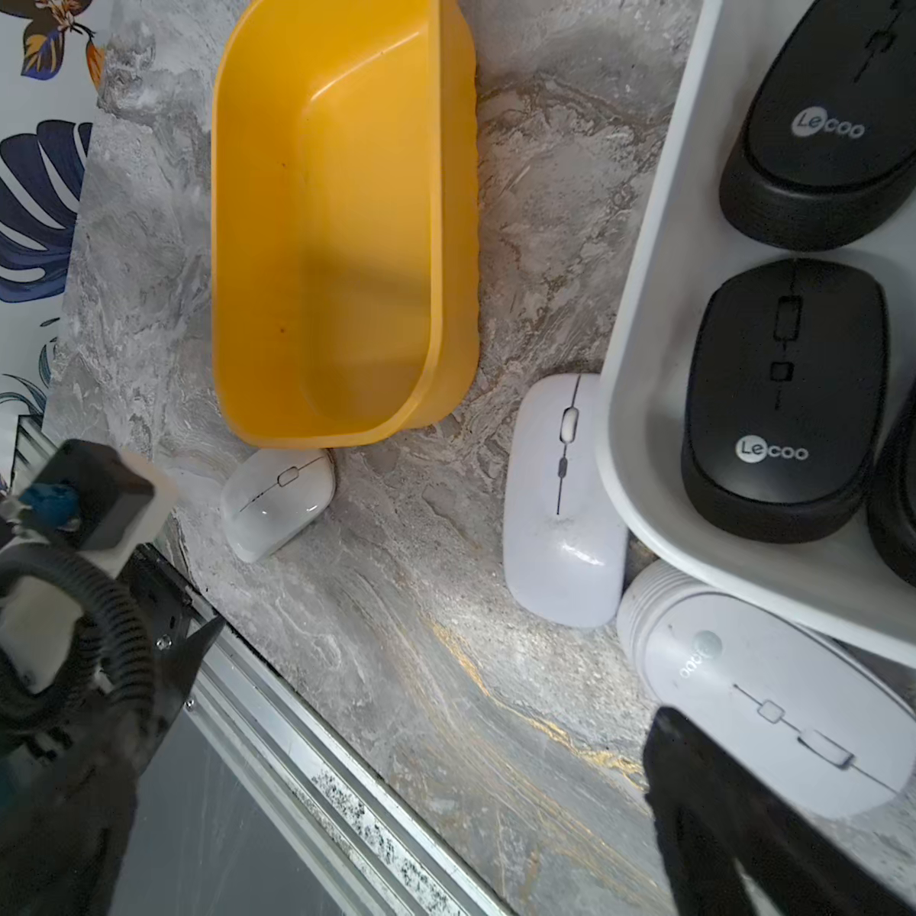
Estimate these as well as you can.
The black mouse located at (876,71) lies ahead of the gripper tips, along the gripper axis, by 0.138 meters.
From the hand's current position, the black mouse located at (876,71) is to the right.
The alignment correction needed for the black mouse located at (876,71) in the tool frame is 0.154 meters to the right and 0.116 meters up.
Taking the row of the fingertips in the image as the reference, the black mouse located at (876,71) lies above it.
